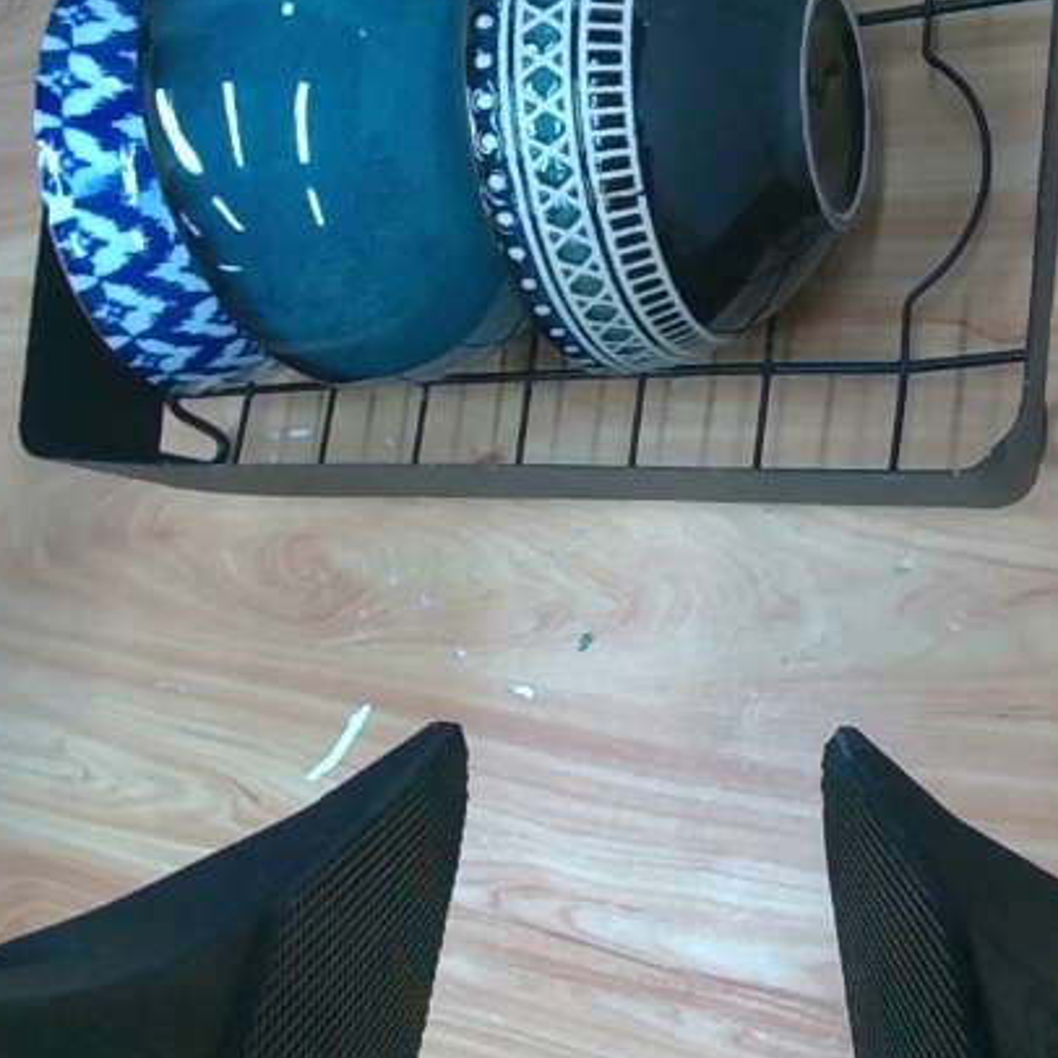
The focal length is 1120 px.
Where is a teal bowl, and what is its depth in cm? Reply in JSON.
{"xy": [308, 134], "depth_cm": 23.0}
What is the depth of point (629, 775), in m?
0.324
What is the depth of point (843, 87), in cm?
26.6
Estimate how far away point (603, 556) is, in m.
0.332
